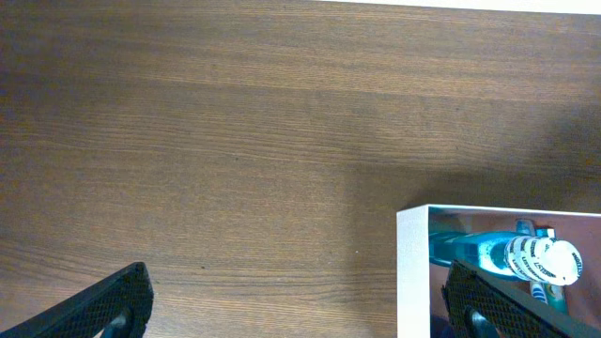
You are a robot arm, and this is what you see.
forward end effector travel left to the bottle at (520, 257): 0.102 m
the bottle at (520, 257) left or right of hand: Right
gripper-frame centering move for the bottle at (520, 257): Right: 0.163 m, then down: 0.085 m
